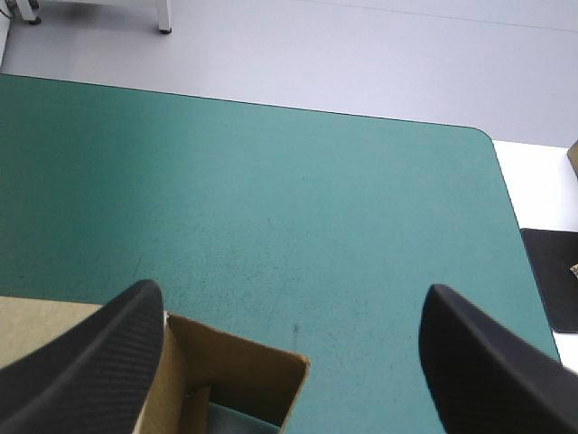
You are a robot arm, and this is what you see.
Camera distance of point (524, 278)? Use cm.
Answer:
58.3
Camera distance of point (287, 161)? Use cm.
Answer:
64.1
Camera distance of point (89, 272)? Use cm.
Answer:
50.9
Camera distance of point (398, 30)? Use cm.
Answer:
162.2
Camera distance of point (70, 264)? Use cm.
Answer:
51.2
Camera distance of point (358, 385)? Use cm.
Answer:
47.8
